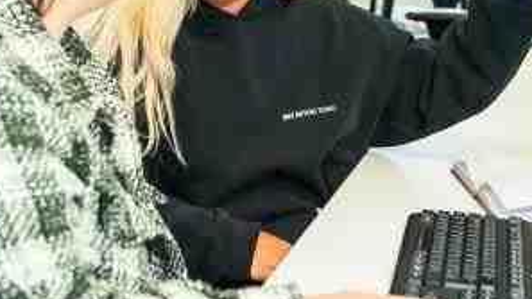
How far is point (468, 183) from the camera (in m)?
1.42
